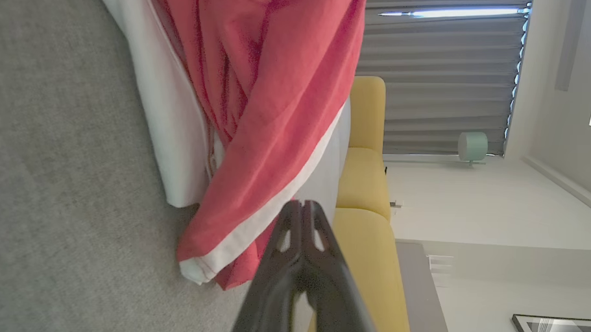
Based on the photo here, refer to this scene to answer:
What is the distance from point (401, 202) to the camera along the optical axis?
8.070 ft

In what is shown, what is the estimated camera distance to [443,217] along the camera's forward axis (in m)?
2.206

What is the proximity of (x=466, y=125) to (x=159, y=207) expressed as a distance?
3797 mm

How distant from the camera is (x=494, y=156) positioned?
3455 millimetres

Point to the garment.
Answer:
[261, 67]

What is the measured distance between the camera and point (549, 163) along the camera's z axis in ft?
9.775

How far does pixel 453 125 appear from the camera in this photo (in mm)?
3443

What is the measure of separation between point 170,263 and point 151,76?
4.22 inches

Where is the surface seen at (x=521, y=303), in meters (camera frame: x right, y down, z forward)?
(1.317, 0.803, 1.748)

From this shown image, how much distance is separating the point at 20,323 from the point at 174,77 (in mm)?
114

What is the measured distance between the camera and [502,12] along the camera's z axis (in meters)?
3.034

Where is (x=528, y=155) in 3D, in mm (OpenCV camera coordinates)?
(2494, -116, 3322)

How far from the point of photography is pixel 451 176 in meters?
2.957

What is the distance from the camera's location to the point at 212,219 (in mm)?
154

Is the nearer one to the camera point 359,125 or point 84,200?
point 84,200

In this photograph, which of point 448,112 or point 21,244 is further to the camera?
point 448,112

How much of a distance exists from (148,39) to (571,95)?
3646 millimetres

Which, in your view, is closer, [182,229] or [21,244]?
[21,244]
